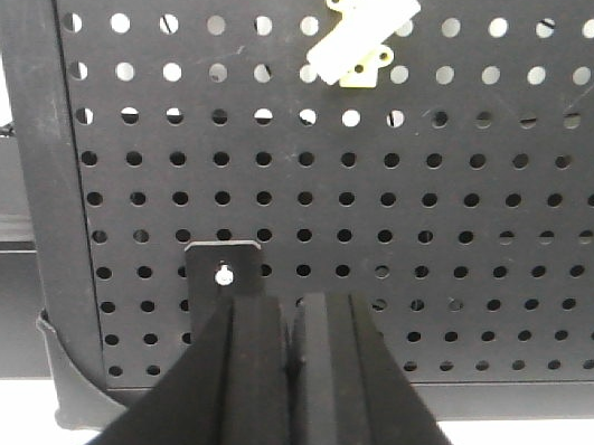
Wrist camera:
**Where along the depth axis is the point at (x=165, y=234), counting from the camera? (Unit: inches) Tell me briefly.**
It's 8.3 in away.

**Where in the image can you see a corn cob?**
This photo doesn't show any corn cob.

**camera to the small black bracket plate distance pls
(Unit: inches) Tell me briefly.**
Around 8.5 in.

